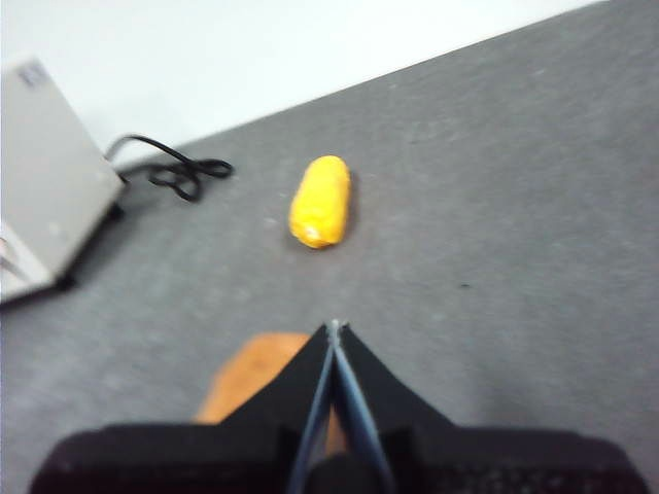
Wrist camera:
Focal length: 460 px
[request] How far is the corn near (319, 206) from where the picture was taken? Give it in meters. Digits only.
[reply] 0.383
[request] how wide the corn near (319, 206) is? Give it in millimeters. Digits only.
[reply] 47
